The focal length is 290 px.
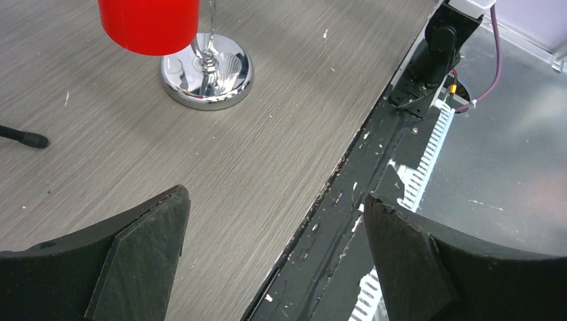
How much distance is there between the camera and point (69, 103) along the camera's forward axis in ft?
1.335

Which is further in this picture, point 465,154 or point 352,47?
point 352,47

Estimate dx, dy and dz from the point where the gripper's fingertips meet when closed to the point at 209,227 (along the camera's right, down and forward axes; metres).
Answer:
(-0.092, 0.066, 0.221)

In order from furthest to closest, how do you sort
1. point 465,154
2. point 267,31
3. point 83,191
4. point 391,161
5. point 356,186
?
point 267,31
point 465,154
point 391,161
point 356,186
point 83,191

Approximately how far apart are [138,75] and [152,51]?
0.229m

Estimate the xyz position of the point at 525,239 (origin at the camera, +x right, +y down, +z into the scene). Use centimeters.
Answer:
(37.2, 12.1, 44.0)

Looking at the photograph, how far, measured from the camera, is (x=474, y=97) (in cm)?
55.8

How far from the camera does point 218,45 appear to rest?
0.469 metres

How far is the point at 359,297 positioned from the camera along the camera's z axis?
0.364 metres

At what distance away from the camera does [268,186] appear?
40.7 centimetres

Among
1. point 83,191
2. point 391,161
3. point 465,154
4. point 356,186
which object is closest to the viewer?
point 83,191

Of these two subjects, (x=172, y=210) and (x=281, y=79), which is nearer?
(x=172, y=210)

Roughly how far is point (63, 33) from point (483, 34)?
0.828m

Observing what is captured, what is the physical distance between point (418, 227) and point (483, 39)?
2.417 ft

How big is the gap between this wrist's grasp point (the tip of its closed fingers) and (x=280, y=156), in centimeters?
28.3

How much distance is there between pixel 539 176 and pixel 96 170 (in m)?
0.704

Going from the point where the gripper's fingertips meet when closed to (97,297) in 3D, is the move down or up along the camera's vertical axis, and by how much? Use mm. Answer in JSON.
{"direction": "down", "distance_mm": 17}

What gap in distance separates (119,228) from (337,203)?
35.2 centimetres

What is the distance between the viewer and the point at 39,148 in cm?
37.3

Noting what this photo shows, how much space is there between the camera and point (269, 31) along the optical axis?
536 millimetres

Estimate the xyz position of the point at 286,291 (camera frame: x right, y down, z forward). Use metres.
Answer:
(0.004, 0.160, 0.353)

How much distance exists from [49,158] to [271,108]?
310mm

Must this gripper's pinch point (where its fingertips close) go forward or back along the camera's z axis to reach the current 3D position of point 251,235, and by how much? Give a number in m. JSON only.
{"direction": "forward", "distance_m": 0.226}

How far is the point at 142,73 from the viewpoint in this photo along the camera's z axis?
0.449m

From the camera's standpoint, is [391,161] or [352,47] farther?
[352,47]

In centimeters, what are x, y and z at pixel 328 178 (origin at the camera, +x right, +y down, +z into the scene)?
(6.7, 2.5, 43.0)

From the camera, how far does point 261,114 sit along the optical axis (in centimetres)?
45.7
